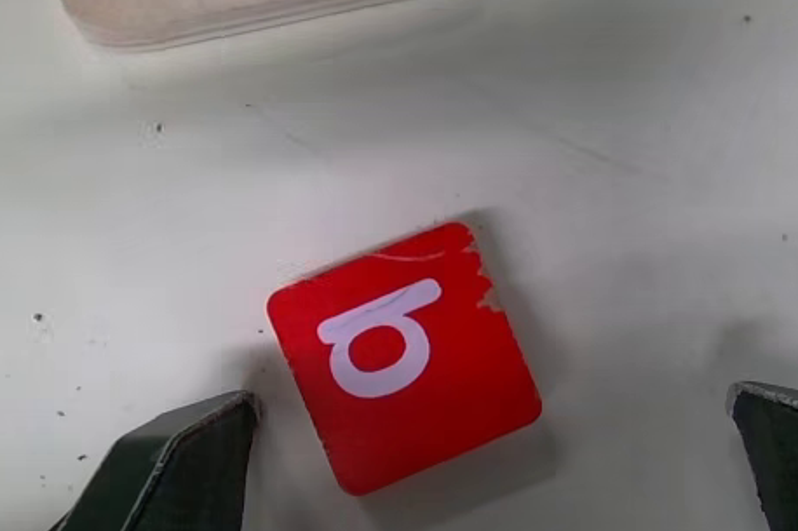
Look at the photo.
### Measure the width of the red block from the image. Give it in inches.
1.2 in

